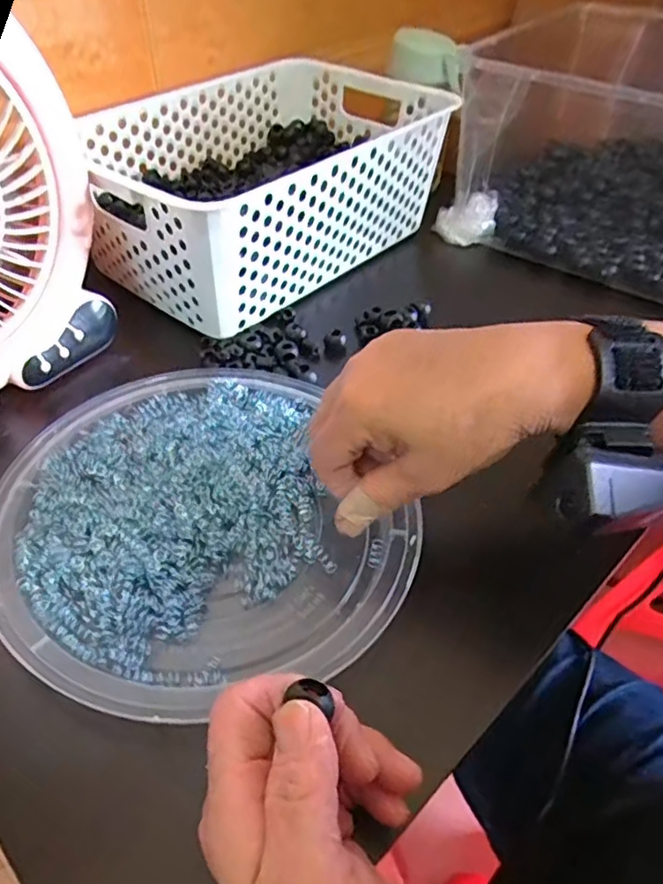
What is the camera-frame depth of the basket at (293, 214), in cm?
51.9
